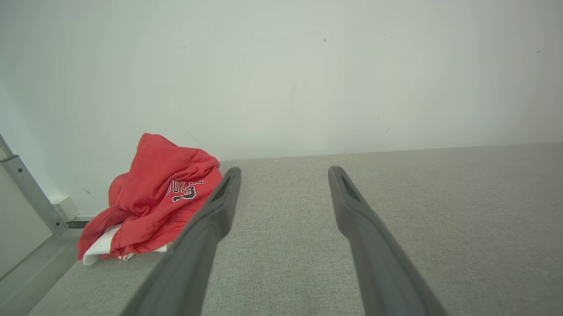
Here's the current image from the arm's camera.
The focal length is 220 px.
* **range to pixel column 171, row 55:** 558 mm
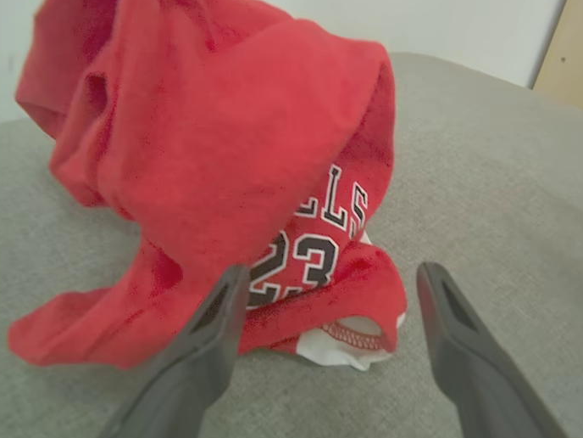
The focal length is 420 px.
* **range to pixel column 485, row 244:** 224 mm
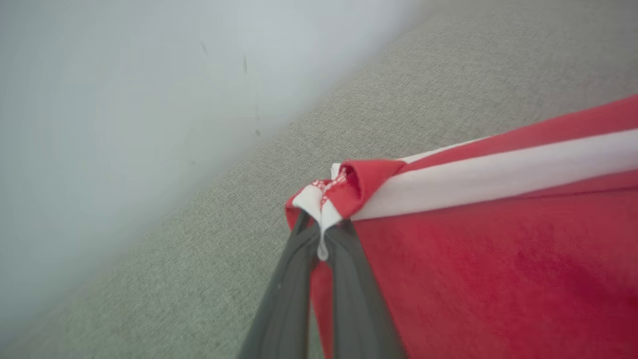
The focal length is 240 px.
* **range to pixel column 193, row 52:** 242 mm
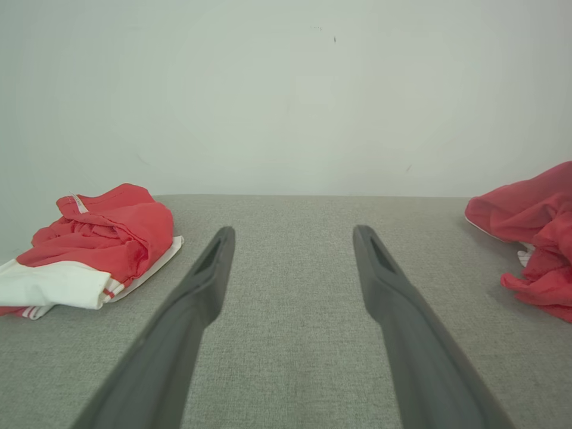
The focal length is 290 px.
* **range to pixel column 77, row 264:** 267 mm
